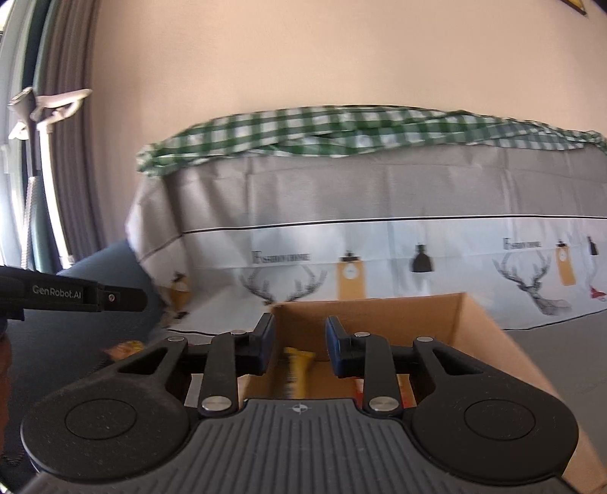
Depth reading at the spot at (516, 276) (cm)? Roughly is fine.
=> It's about 55 cm away.
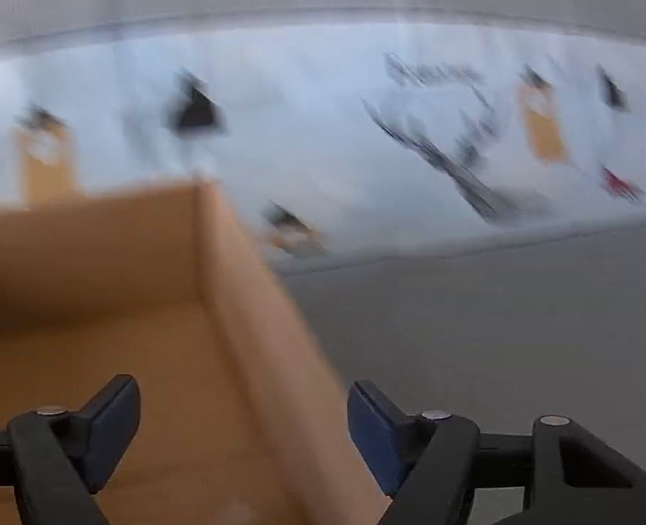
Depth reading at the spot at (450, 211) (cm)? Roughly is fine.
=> It's about 57 cm away.
